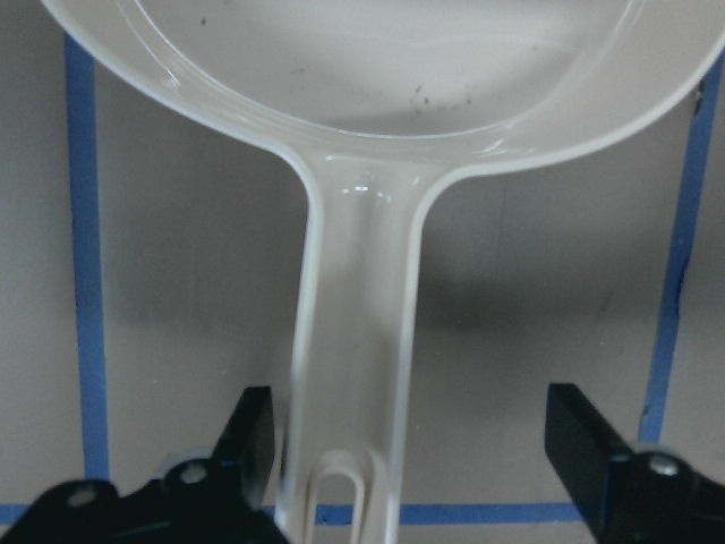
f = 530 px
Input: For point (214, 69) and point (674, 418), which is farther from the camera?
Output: point (674, 418)
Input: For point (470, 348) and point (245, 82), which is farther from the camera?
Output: point (470, 348)
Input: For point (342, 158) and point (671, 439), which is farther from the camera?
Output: point (671, 439)
